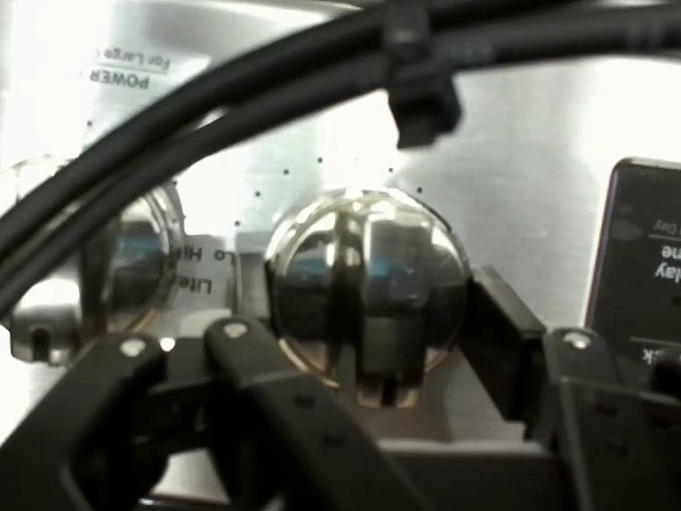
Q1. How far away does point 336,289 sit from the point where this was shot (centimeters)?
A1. 15.2 centimeters.

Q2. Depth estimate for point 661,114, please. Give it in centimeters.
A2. 18.2 centimeters.

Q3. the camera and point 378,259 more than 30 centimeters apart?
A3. No.

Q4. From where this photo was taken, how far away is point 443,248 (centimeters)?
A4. 15.5 centimeters.

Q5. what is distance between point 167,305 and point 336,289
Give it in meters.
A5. 0.051 meters.

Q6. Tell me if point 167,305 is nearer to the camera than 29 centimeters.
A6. Yes.

